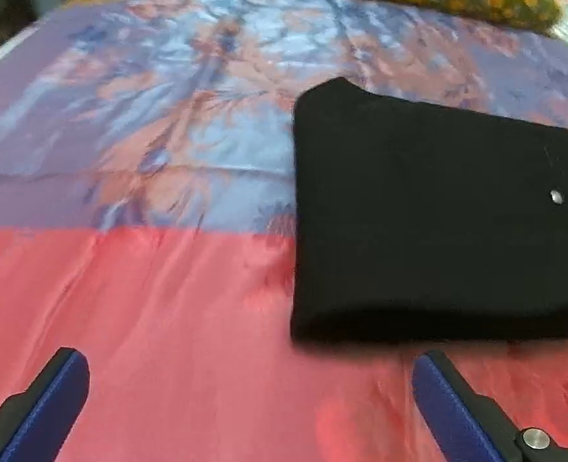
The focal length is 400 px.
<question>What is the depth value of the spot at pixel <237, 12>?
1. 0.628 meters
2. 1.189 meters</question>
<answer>1</answer>
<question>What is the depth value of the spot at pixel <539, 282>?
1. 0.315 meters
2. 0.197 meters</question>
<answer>2</answer>
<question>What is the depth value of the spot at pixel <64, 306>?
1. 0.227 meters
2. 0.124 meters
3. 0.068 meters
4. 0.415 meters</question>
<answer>1</answer>
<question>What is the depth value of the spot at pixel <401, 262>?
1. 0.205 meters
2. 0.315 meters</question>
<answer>1</answer>
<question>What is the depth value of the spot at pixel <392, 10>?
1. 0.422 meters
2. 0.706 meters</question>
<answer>2</answer>
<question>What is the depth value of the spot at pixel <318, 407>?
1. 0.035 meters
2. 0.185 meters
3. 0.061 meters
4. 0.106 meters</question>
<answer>2</answer>
